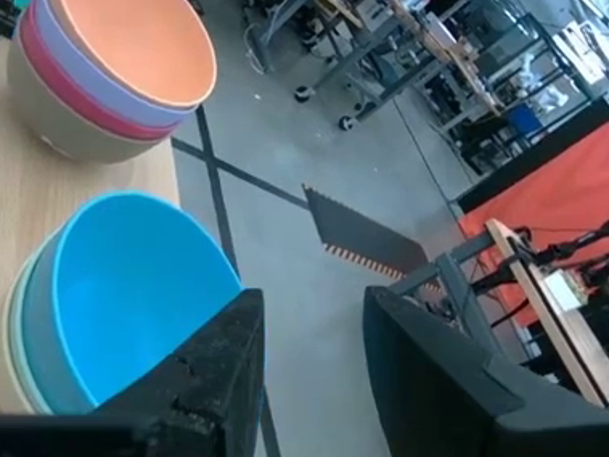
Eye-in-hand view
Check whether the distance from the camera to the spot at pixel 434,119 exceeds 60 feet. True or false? false
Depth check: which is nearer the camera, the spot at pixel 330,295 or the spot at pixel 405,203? the spot at pixel 330,295
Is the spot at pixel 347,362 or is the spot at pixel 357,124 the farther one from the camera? the spot at pixel 357,124
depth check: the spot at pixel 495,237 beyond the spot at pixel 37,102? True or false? true
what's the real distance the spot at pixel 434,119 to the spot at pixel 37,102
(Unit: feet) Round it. ~23 feet
